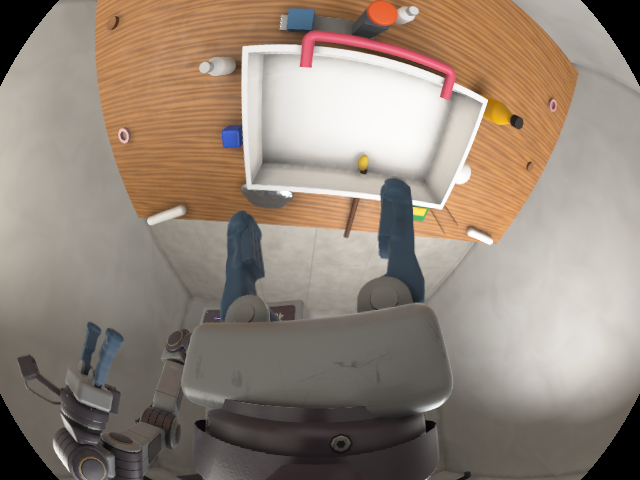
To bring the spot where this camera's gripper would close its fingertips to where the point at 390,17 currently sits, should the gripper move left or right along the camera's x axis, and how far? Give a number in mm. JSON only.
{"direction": "right", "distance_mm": 100}

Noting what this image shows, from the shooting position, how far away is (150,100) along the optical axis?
1.187ft

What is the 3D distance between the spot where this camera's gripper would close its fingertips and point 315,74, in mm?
427

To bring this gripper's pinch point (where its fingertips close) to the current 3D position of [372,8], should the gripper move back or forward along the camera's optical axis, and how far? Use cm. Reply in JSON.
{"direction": "forward", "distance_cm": 4.0}

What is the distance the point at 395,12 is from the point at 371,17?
0.038 meters

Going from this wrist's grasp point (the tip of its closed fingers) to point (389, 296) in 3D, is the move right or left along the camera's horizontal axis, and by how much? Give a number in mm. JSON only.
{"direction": "right", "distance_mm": 24}

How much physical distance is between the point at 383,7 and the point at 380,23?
29mm

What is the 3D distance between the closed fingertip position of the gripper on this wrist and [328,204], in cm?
53.0

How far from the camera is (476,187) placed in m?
0.577

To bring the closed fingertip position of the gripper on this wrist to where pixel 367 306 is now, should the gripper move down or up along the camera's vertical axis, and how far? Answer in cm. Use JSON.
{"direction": "down", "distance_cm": 3.9}

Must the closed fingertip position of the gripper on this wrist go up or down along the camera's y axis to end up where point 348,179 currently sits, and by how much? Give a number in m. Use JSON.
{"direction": "up", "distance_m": 0.130}

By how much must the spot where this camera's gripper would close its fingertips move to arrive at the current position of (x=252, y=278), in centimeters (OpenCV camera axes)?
(-3.0, 3.7, -2.3)

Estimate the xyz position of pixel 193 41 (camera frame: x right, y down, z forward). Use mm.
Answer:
(-296, -464, 279)

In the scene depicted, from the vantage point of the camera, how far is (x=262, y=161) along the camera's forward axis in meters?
0.528

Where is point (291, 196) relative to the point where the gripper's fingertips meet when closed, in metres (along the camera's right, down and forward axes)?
(-0.078, -0.104, 0.468)

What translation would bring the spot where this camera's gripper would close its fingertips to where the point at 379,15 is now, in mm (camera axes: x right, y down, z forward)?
(84, -292, 47)

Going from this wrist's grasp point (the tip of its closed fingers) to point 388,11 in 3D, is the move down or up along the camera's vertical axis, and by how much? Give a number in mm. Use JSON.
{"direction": "up", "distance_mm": 299}

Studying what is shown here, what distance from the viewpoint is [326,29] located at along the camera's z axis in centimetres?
29.0

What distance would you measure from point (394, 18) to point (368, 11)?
38mm

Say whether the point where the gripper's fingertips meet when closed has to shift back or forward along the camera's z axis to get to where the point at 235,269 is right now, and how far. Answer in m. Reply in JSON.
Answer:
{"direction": "back", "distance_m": 0.029}
